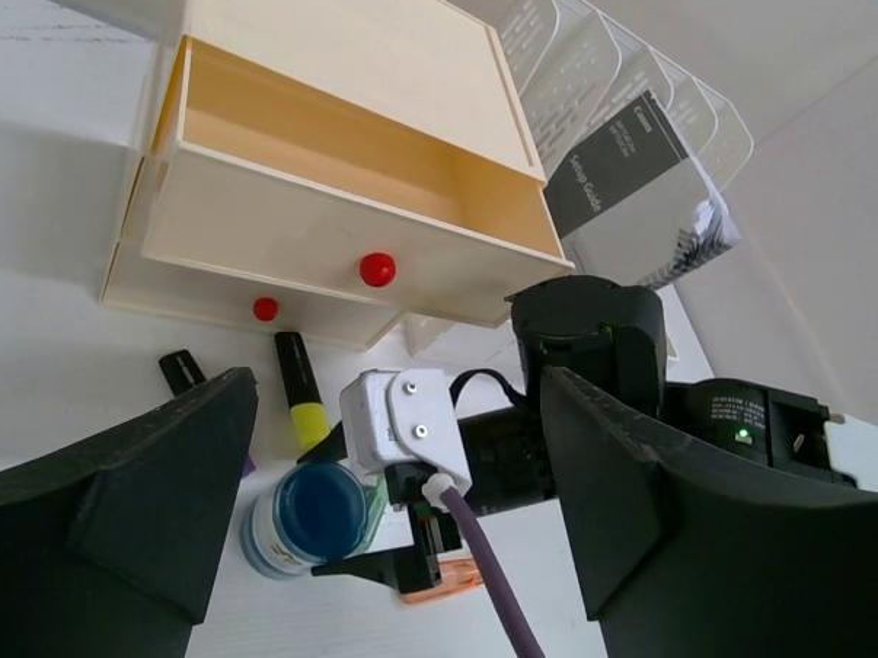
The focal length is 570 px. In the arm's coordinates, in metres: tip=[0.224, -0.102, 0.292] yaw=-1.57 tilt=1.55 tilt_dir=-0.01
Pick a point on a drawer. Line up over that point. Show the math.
Drawer: at (144, 286)
Going straight down, the gripper lands at: (155, 590)
Offset right in the picture ~ -0.065 m
Offset up in the picture ~ 0.187 m
Picture right, in the arm's axes = (cos(yaw), sin(yaw)) = (cos(-1.57), sin(-1.57)) = (0.001, -1.000)
Picture up, in the arm's axes = (-sin(yaw), cos(yaw)) = (1.000, 0.001)
Move = offset right * picture right + offset up * picture up = -0.065 * (0.001, -1.000) + 0.187 * (1.000, 0.001) = (0.187, 0.065) m
New position = tip + move = (0.224, -0.102) + (0.187, 0.065) = (0.411, -0.037) m
Length of the move = sqrt(0.187**2 + 0.065**2) = 0.198 m
Lined up before moving (within 0.02 m)? 0.198 >= 0.02, so no
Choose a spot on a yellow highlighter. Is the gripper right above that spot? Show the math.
Yellow highlighter: at (310, 418)
Going straight down, the gripper lands at: (155, 590)
Offset right in the picture ~ 0.076 m
Offset up in the picture ~ 0.125 m
Picture right, in the arm's axes = (cos(yaw), sin(yaw)) = (cos(-1.57), sin(-1.57)) = (0.001, -1.000)
Picture up, in the arm's axes = (-sin(yaw), cos(yaw)) = (1.000, 0.001)
Move = offset right * picture right + offset up * picture up = 0.076 * (0.001, -1.000) + 0.125 * (1.000, 0.001) = (0.125, -0.076) m
New position = tip + move = (0.224, -0.102) + (0.125, -0.076) = (0.349, -0.178) m
Length of the move = sqrt(0.125**2 + (-0.076)**2) = 0.146 m
Lined up (within 0.02 m)? 0.146 >= 0.02, so no
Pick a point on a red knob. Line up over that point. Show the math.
Red knob: at (377, 265)
Going straight down, the gripper lands at: (155, 590)
Offset right in the picture ~ 0.035 m
Offset up in the picture ~ 0.121 m
Picture right, in the arm's axes = (cos(yaw), sin(yaw)) = (cos(-1.57), sin(-1.57)) = (0.001, -1.000)
Picture up, in the arm's axes = (-sin(yaw), cos(yaw)) = (1.000, 0.001)
Move = offset right * picture right + offset up * picture up = 0.035 * (0.001, -1.000) + 0.121 * (1.000, 0.001) = (0.121, -0.035) m
New position = tip + move = (0.224, -0.102) + (0.121, -0.035) = (0.345, -0.137) m
Length of the move = sqrt(0.121**2 + (-0.035)**2) = 0.126 m
Lined up before moving (within 0.02 m)? 0.126 >= 0.02, so no
